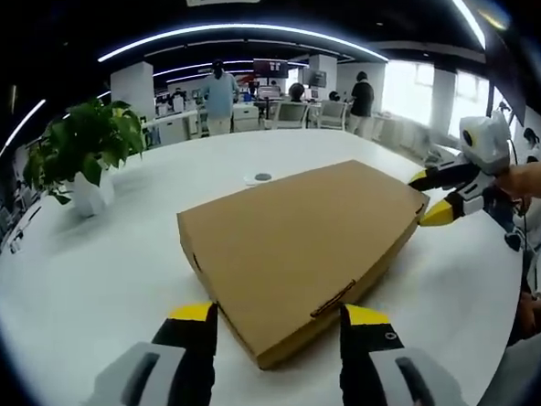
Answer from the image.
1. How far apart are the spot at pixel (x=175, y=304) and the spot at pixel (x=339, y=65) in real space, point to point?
They're about 705.7cm apart.
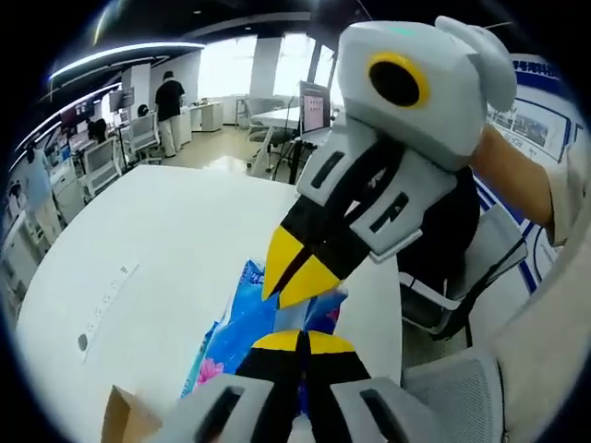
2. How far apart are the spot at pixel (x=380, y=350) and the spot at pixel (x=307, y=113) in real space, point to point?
They're about 79.3cm apart.
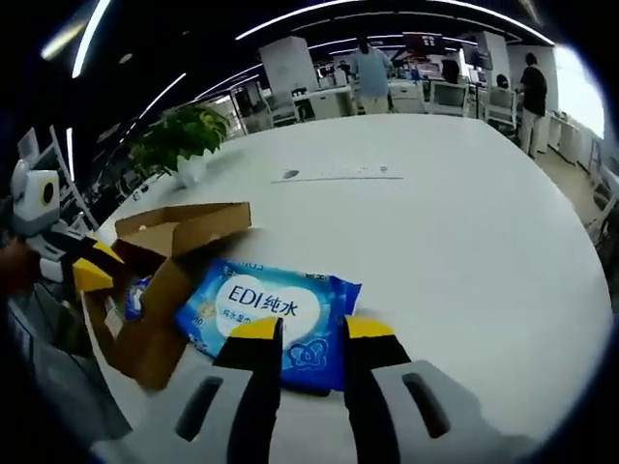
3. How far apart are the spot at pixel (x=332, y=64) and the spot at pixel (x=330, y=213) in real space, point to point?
They're about 621.3cm apart.
